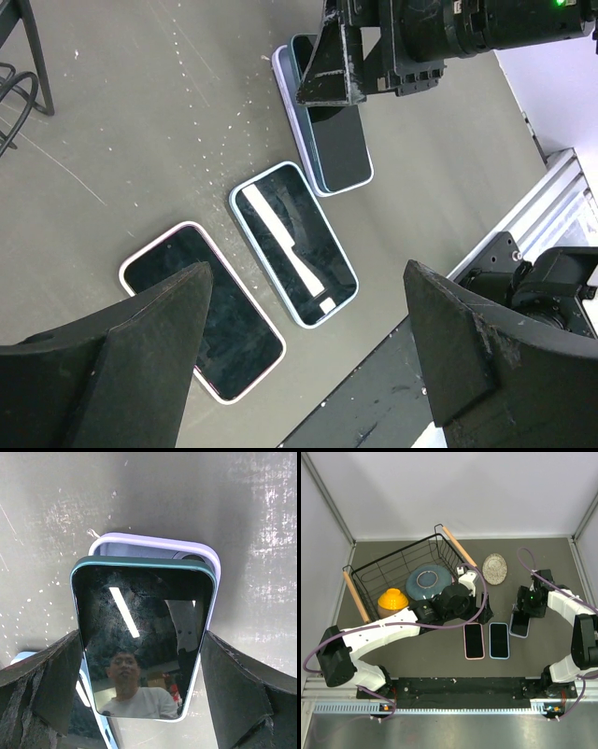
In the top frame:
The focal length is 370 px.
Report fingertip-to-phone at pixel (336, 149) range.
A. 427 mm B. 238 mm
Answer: B
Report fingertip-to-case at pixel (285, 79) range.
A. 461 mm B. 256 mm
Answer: B
